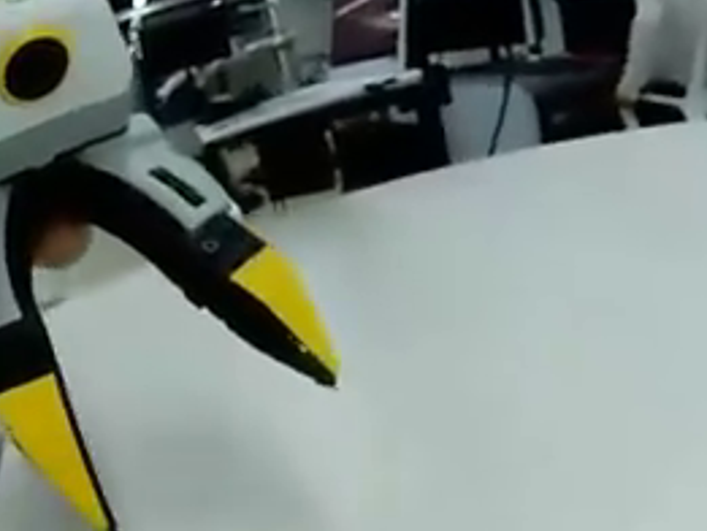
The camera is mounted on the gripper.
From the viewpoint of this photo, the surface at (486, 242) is 41.5 cm away.
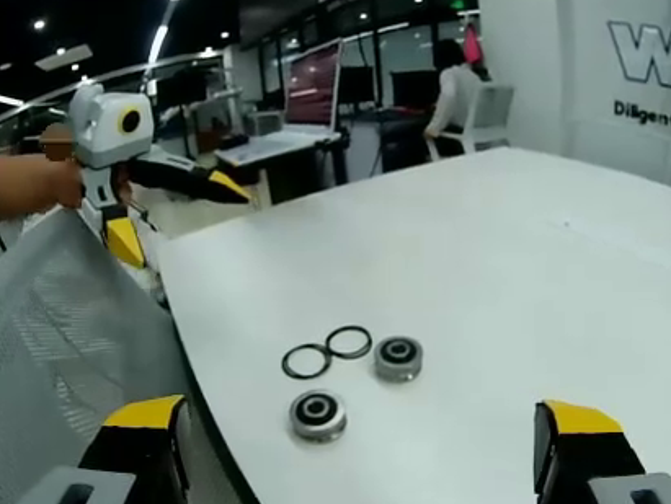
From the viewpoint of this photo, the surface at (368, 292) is 40.0 cm away.
